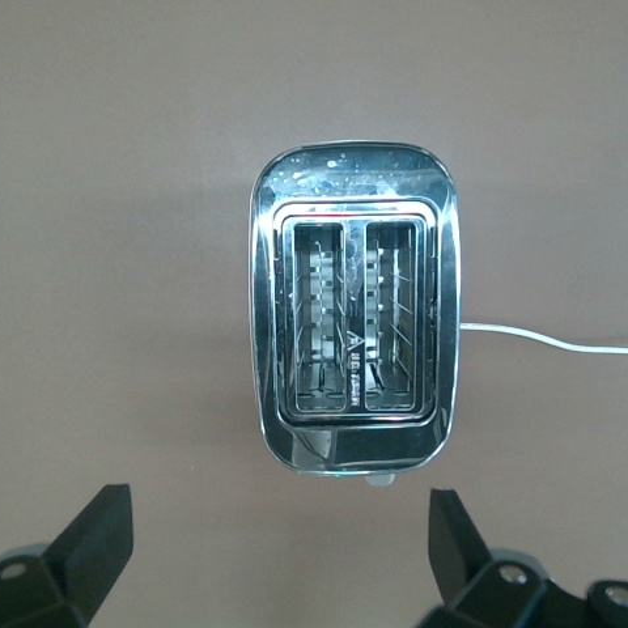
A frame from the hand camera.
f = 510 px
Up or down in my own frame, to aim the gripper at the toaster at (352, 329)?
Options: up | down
up
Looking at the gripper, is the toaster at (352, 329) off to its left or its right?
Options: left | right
right
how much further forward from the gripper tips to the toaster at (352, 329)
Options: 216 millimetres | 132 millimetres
216 millimetres
